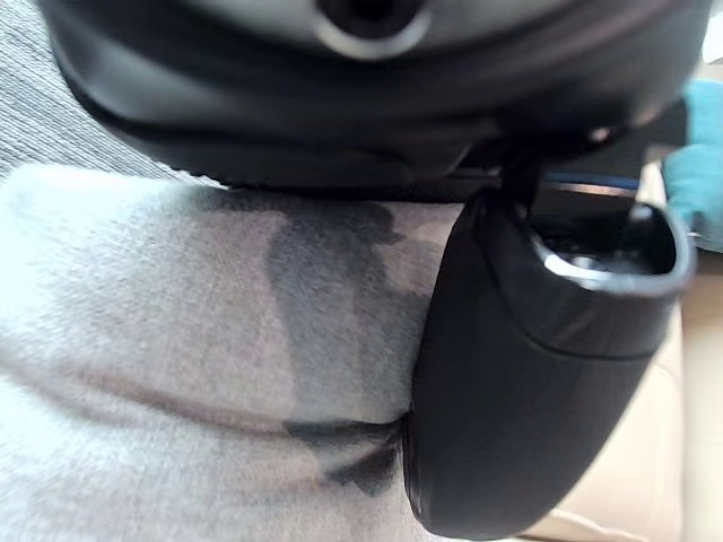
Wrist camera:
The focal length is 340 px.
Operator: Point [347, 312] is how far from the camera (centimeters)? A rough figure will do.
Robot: 7 centimeters
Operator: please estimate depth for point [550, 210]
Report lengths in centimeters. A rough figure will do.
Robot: 5 centimeters
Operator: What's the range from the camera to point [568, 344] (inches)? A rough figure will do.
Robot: 2 inches
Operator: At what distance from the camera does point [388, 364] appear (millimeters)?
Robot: 71 millimeters
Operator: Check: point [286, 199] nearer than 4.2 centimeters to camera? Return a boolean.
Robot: false
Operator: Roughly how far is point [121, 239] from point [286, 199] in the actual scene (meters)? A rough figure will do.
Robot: 0.04 meters
